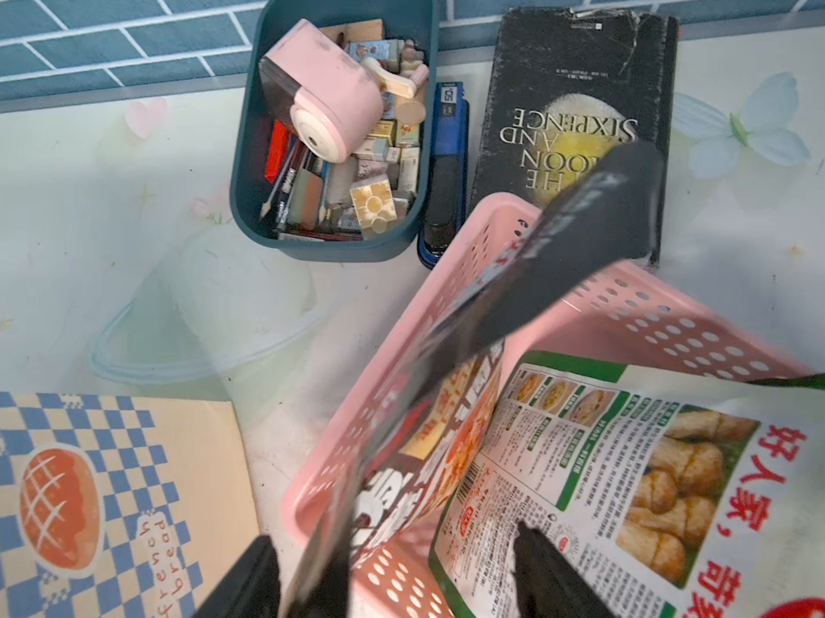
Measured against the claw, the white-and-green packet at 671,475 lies right.
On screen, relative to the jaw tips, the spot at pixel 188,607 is lower.
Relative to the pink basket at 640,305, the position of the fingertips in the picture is lower.
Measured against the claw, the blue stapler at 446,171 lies right.
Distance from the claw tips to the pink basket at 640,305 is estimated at 9.8 inches.
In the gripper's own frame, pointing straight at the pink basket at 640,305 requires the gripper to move down.
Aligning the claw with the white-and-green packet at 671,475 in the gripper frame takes 4.8 inches to the right and 1.7 inches down.
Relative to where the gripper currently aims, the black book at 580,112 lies 6.4 inches to the right and 3.5 inches up.
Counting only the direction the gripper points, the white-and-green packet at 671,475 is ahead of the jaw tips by 2.5 inches.
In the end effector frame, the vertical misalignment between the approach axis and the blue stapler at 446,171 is 1.9 inches up.
